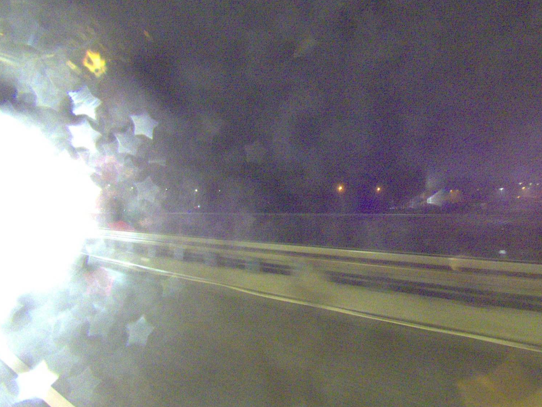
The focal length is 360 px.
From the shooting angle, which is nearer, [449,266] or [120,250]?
[449,266]

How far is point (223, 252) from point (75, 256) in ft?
21.4

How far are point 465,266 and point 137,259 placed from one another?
8.17 metres

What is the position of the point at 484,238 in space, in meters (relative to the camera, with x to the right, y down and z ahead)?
(4.15, 0.66, 7.33)

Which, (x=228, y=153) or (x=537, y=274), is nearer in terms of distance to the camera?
(x=228, y=153)

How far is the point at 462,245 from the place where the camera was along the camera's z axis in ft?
24.9

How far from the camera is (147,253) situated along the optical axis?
10979 millimetres

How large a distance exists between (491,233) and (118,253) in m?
10.2

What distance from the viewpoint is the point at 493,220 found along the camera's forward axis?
7.28m

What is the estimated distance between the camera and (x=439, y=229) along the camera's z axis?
784 cm

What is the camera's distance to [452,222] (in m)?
7.62

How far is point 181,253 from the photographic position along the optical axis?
9217 mm

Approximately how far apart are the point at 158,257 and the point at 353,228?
17.6ft

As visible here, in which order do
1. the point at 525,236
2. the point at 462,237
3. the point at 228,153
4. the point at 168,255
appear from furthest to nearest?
the point at 168,255 > the point at 462,237 > the point at 525,236 > the point at 228,153

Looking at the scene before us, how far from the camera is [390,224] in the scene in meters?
8.46

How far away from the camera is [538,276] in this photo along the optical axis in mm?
4439

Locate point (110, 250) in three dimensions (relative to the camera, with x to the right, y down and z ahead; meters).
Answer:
(-5.40, 1.53, 11.80)

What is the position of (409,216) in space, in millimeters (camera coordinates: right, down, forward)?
(3032, 278, 8174)

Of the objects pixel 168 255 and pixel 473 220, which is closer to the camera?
pixel 473 220

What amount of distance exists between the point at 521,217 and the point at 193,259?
7.34 metres

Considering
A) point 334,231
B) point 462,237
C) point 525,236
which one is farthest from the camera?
point 334,231

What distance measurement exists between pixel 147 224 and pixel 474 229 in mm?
12687

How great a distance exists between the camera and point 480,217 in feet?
24.2
